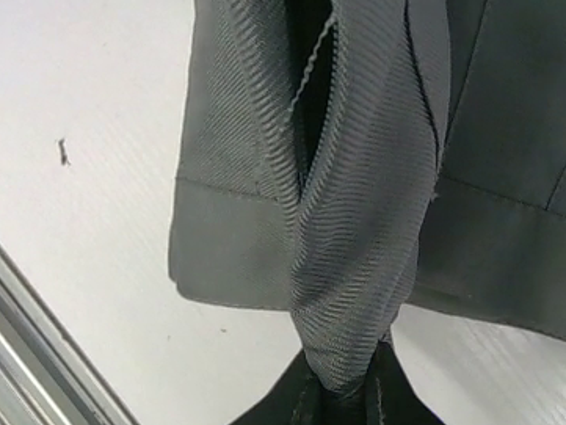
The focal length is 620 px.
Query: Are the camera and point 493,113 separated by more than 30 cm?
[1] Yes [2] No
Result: 2
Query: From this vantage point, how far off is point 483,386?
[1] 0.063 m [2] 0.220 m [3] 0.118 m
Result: 2
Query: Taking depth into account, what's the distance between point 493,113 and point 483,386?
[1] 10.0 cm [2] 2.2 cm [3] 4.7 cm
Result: 1
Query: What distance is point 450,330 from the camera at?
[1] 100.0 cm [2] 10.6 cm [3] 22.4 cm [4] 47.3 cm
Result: 3
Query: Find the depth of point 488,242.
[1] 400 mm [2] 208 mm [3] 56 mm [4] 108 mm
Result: 2
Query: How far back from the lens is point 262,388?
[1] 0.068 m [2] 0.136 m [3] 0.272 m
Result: 3
